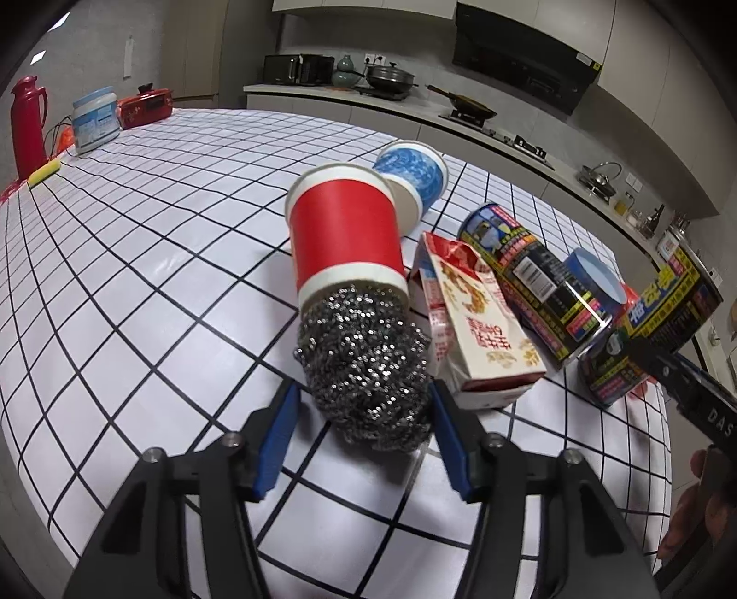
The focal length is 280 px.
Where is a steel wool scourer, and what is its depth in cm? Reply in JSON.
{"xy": [364, 367], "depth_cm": 9.8}
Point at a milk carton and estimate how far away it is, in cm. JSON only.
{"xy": [474, 323], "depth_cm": 13.2}
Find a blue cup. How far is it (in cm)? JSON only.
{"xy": [412, 177], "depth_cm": 19.2}
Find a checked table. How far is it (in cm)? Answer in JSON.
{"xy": [138, 277], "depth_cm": 15.0}
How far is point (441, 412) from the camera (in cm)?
9.0
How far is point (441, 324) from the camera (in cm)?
13.0
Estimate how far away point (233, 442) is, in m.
0.071
